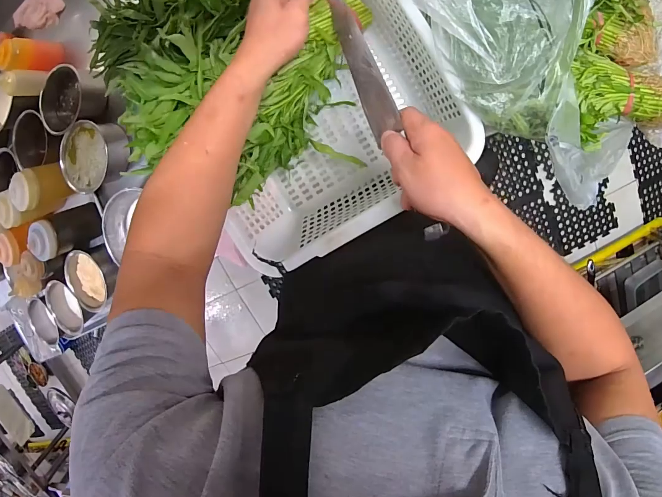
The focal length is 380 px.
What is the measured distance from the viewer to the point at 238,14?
401mm

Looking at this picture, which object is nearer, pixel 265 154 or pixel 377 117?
pixel 377 117

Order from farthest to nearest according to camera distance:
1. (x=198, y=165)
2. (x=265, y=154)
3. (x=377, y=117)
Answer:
1. (x=265, y=154)
2. (x=377, y=117)
3. (x=198, y=165)

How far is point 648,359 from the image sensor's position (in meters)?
0.698

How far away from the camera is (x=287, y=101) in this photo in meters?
0.474

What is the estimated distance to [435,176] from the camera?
34.0 centimetres

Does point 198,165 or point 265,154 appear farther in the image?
point 265,154

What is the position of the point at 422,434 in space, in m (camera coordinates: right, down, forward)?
(0.055, 0.121, 0.219)

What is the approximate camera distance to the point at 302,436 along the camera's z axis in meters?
0.191

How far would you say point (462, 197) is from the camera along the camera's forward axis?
332 millimetres

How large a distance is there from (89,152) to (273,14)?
0.415 m

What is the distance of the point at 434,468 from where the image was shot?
7.66 inches

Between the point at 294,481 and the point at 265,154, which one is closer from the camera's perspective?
the point at 294,481

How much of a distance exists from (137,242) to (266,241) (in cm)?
20.6

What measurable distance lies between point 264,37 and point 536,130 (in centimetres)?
33.3

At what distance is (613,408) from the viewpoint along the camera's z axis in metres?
0.252

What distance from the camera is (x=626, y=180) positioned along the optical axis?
1.262 meters

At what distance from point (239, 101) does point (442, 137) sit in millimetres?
214

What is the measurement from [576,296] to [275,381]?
0.287 meters

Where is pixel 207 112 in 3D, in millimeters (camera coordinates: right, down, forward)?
(-134, -140, 369)

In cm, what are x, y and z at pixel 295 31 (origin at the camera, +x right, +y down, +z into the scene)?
(-4.4, -22.6, 35.5)

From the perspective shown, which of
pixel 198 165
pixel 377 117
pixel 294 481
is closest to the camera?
pixel 294 481

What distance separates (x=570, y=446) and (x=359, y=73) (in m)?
0.428
